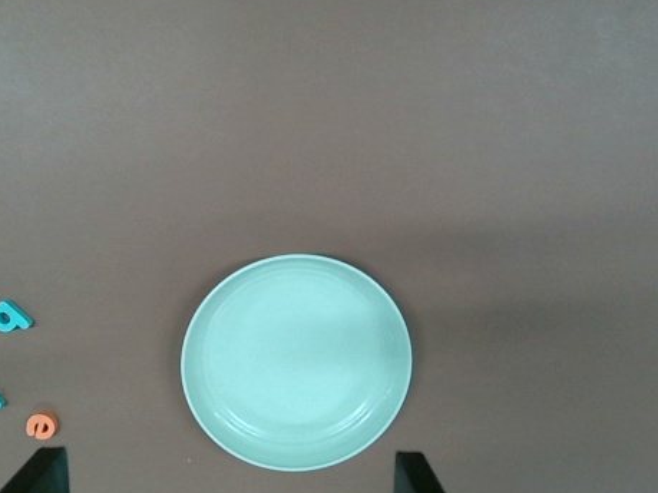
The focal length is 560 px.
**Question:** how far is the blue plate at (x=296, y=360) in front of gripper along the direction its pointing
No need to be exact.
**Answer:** 33 centimeters

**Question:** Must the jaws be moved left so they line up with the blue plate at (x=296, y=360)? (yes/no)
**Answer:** no

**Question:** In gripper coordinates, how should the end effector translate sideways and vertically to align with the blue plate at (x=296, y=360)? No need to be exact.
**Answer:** right by 3 centimeters and down by 7 centimeters

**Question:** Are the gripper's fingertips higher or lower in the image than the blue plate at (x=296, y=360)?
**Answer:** lower

